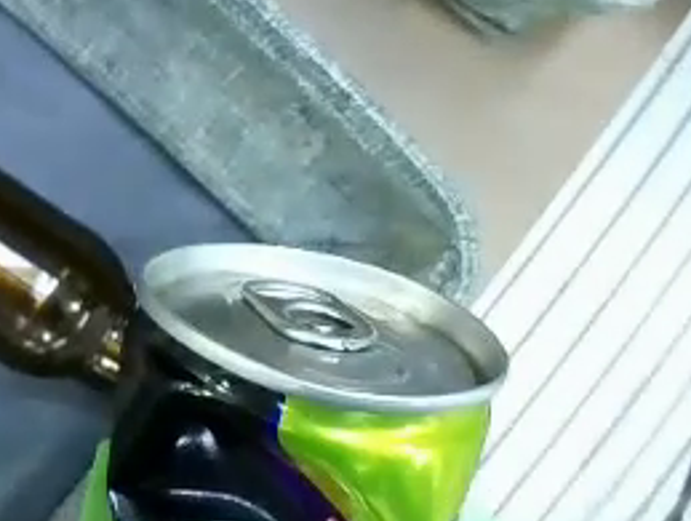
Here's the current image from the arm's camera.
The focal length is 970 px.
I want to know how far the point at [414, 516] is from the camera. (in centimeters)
12.0 centimeters
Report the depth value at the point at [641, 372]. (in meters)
0.604 meters
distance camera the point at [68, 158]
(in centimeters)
33.4 centimeters
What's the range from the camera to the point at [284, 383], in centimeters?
11.9 centimeters
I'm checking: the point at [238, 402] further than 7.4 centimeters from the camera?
Yes
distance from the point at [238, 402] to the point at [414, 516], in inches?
1.1 inches
